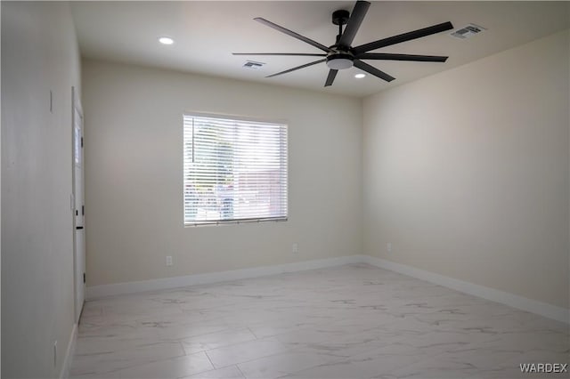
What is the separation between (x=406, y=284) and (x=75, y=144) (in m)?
4.28

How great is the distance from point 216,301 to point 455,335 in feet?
8.30

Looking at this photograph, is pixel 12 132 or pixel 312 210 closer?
pixel 12 132

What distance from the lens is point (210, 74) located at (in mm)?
4750

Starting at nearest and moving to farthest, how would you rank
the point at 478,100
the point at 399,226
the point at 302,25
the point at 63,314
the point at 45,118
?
the point at 45,118 → the point at 63,314 → the point at 302,25 → the point at 478,100 → the point at 399,226

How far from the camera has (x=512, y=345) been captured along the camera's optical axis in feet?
9.74

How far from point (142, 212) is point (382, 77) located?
129 inches

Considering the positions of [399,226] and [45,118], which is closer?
[45,118]

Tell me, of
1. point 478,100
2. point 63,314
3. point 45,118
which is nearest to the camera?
point 45,118

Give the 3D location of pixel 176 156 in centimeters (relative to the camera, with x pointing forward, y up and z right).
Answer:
(464, 45, -145)

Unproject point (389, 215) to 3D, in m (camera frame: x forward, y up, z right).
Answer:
(5.62, -0.43, 1.69)

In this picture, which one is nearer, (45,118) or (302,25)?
(45,118)

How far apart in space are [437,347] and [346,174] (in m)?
3.50

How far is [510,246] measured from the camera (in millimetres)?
3922

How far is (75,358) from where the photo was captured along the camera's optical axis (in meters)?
2.71

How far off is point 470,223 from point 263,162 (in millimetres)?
2958

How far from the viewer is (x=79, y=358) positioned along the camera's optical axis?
2.72 meters

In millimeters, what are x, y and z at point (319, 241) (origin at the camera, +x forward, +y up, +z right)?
(5785, -869, 572)

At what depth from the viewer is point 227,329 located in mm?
3283

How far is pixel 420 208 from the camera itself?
5.06m

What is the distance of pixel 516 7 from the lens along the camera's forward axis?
9.68ft

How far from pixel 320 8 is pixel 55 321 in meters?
3.00

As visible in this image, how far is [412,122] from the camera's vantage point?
5156 millimetres
